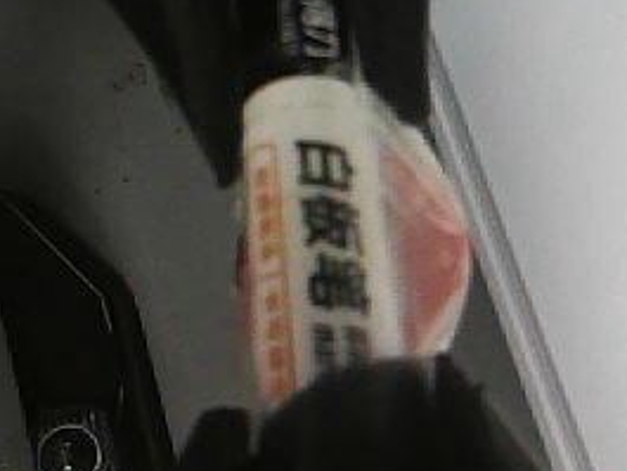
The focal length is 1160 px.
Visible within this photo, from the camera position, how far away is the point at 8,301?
984 mm

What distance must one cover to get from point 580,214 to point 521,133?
0.040m

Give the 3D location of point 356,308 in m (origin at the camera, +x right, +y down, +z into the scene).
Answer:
(0.005, 0.008, 0.125)

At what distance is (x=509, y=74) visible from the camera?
0.433 m

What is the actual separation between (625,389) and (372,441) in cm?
32.3

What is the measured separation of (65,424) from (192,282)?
0.245m

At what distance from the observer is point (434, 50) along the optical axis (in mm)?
461

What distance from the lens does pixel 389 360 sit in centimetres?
12.2

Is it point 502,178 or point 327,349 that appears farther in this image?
point 502,178

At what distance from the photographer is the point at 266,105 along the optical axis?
14.1 cm

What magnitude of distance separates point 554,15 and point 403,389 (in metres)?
0.322

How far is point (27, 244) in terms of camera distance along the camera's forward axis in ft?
3.354

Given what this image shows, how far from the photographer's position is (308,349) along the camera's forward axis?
0.122 meters

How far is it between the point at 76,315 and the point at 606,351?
0.687 meters

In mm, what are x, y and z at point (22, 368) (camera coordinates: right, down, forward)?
(-237, 107, 963)

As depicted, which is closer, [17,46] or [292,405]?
[292,405]

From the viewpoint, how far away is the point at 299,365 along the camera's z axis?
0.121m

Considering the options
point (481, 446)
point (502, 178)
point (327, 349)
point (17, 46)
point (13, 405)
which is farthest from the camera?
point (17, 46)

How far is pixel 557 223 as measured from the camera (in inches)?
16.62

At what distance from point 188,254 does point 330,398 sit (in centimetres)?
104.7

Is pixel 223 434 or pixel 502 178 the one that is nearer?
pixel 223 434

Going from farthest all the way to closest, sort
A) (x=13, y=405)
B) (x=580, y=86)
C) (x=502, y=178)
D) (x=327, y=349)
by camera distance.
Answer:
(x=13, y=405) → (x=502, y=178) → (x=580, y=86) → (x=327, y=349)

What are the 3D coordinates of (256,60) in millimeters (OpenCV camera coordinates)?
(-7, -22, 147)
